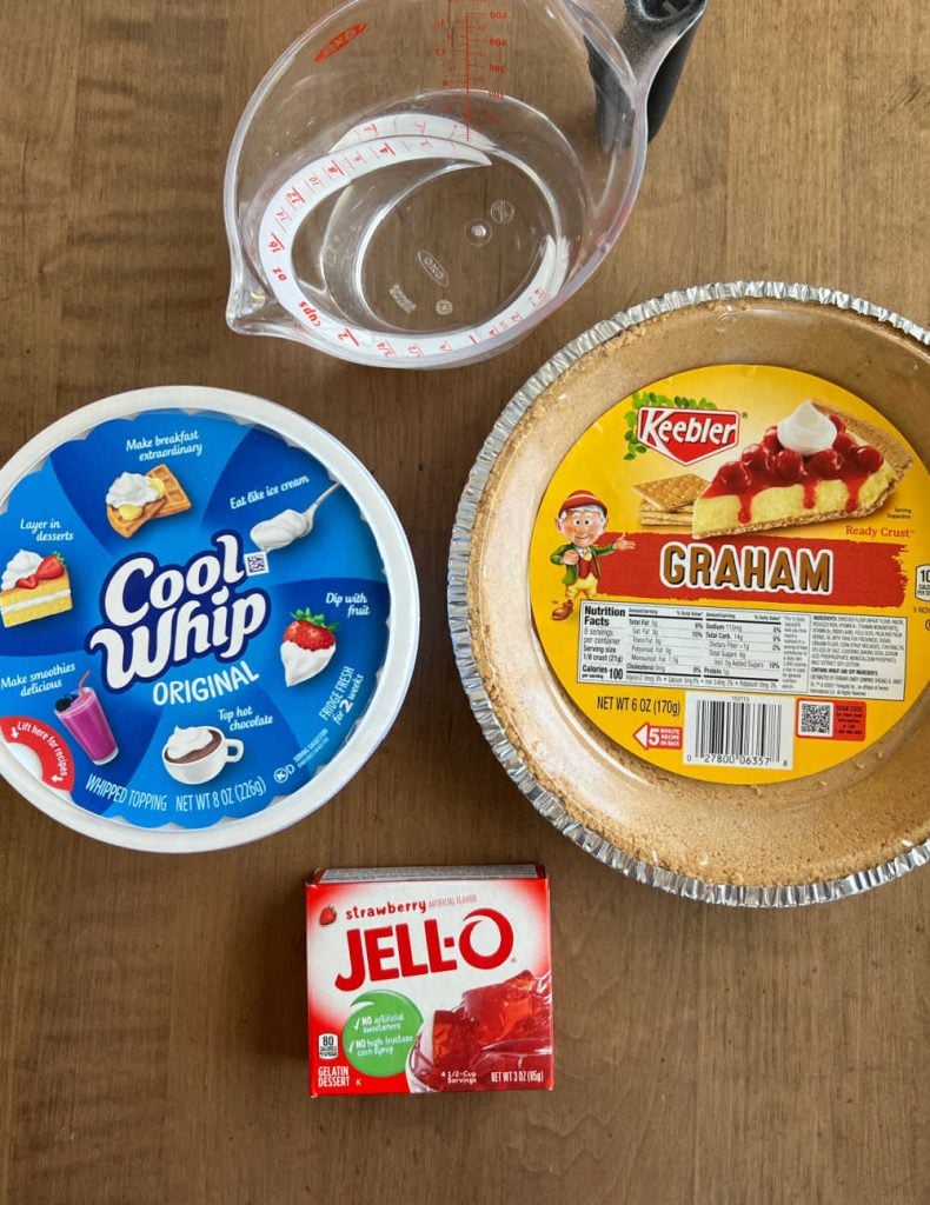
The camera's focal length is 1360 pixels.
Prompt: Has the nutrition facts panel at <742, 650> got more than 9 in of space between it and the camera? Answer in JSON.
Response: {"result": true}

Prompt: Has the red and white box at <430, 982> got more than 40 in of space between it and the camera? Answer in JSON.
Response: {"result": false}

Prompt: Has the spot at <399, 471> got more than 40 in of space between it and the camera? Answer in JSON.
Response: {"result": false}

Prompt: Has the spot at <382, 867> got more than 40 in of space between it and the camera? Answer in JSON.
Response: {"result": false}

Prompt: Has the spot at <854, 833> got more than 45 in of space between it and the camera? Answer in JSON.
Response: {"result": false}

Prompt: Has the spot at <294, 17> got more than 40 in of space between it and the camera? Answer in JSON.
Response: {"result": false}

